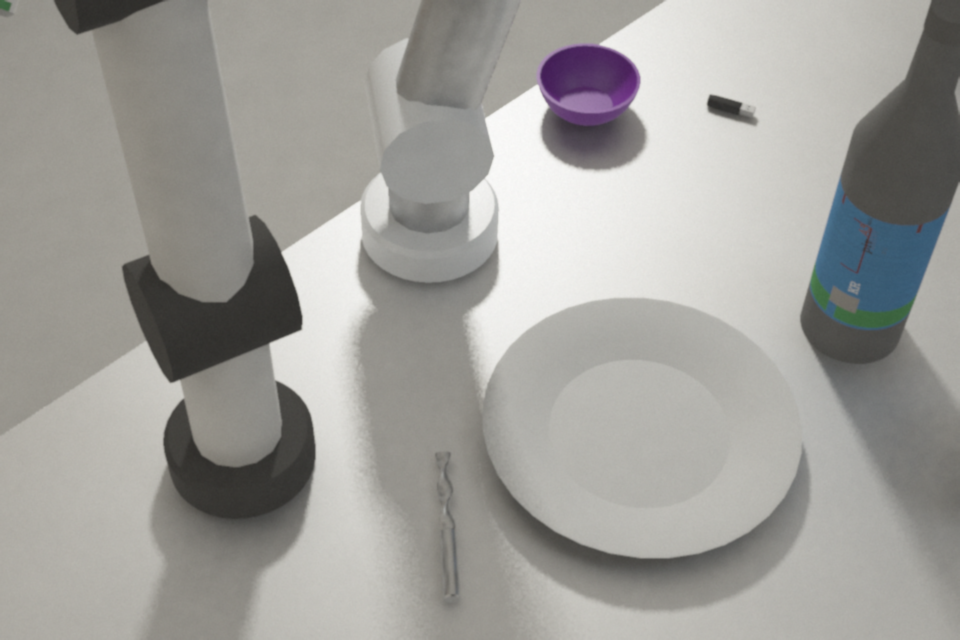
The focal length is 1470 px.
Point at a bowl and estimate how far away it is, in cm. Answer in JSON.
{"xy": [588, 83], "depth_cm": 127.9}
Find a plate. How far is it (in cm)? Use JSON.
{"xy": [642, 427], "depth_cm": 105.0}
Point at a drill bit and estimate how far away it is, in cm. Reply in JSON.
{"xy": [447, 532], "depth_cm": 98.3}
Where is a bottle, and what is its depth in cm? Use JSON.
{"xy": [889, 204], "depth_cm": 96.8}
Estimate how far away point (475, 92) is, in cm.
102.7
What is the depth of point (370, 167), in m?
2.21
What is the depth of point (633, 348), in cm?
109.1
